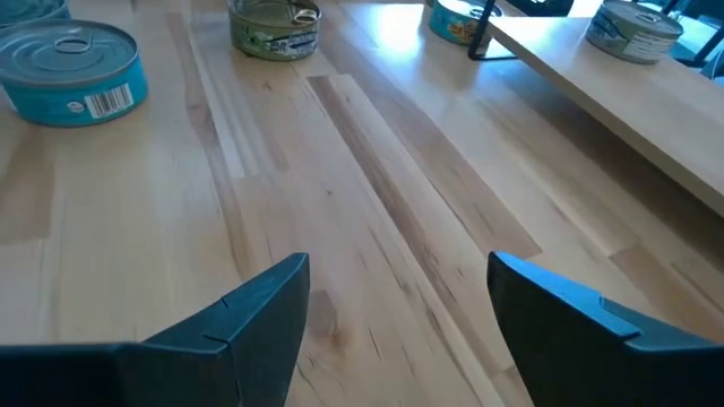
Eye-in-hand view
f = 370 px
How far does the TCP still need to travel forward to reach the level of the blue-labelled tin at <74, 68>? In cm, please. Round it. -> 15 centimeters
Tell me how far the end effector's fingertips are from the shelf board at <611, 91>. In cm, please. Round it. -> 32 centimeters
how far sideways is the green-labelled tin at <275, 28> from the tool tip
In cm, please. Round it. -> Left 9 centimeters
lateral delta fingertips to the blue-labelled tin at <74, 68>
In cm, please. Round it. -> Left 20 centimeters
tcp to the green-labelled tin at <275, 28> along the approach axis, how far
In cm, please. Round it. -> 26 centimeters
In the wrist-mounted camera's picture, how far above or below the tool's aim does the blue-labelled tin at <74, 68> appear? In cm, please. Round it. -> Up 6 centimeters
